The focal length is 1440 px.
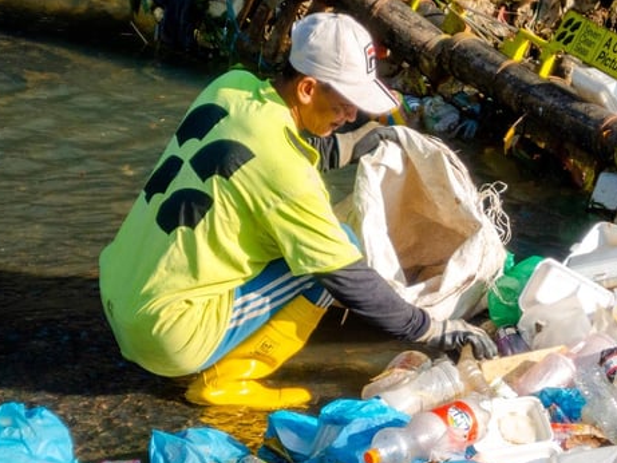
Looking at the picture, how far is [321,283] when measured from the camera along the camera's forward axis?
4.90 meters

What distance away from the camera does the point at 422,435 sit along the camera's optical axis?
171 inches

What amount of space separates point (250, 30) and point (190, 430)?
545cm

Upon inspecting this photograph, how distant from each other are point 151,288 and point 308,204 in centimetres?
60

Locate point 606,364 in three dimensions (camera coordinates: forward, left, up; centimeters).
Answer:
(509, -107, -48)

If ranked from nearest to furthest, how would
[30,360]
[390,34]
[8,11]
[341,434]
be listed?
[341,434]
[30,360]
[390,34]
[8,11]

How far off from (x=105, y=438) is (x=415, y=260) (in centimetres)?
158

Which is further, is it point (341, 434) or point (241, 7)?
point (241, 7)

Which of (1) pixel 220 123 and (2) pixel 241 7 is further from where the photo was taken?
(2) pixel 241 7

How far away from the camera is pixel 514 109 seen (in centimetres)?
754

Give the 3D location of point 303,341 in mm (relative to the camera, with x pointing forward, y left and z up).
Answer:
(5239, 18, -401)

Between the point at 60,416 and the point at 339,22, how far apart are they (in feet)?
5.41

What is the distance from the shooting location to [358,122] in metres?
6.78

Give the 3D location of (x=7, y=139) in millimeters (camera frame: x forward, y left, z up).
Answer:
(7840, 1601, 489)

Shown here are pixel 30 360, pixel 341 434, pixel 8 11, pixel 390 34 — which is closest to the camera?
pixel 341 434

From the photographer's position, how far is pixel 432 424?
4369 mm

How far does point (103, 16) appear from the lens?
10.9 m

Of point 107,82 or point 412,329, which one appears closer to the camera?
point 412,329

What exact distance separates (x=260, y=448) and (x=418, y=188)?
151 centimetres

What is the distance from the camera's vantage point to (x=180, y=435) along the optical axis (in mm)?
4649

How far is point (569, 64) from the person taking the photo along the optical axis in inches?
317

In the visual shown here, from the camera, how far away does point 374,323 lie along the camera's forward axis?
500cm

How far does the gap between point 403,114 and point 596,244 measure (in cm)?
246
